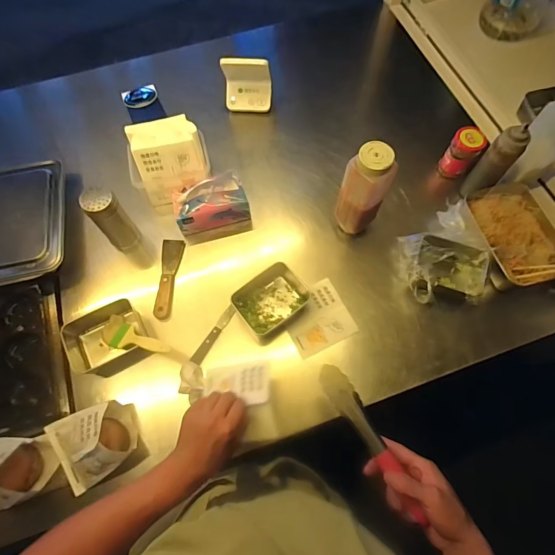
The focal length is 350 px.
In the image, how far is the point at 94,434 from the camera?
568 mm

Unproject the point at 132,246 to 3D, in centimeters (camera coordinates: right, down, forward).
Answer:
(-32.0, -6.9, 77.5)

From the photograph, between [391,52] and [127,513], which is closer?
[127,513]

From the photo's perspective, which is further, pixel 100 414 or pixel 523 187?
pixel 523 187

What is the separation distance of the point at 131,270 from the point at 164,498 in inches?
20.05

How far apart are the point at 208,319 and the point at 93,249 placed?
30.0 centimetres

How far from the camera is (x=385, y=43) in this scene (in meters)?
1.170

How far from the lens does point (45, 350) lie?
2.260 ft

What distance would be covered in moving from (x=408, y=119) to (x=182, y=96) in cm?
78.8

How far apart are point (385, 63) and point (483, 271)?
88.7 cm

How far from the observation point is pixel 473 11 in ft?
3.343

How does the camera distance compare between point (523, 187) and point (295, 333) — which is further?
point (523, 187)

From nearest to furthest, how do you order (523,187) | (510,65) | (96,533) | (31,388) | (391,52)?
(96,533), (31,388), (523,187), (510,65), (391,52)

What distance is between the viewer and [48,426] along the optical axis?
608mm

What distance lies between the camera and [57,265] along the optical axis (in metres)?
0.733

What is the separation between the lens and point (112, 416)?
62.3 centimetres

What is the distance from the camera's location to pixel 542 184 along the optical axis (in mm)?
814

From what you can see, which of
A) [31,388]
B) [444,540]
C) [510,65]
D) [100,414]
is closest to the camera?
[444,540]

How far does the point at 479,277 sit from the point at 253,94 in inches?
27.00

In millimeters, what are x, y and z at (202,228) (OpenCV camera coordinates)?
(-163, -106, 769)

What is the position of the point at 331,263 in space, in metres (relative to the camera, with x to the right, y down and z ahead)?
(0.124, -0.032, 0.814)

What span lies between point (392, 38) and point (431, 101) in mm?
240

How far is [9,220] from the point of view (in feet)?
2.477
